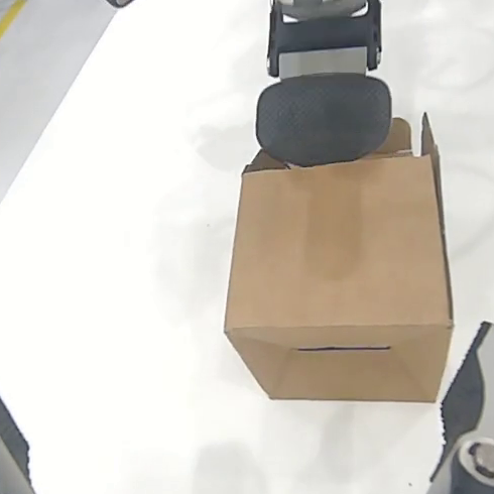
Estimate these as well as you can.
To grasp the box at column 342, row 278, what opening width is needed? Around 8.0 centimetres across.
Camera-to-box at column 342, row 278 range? Approximately 17.8 centimetres.
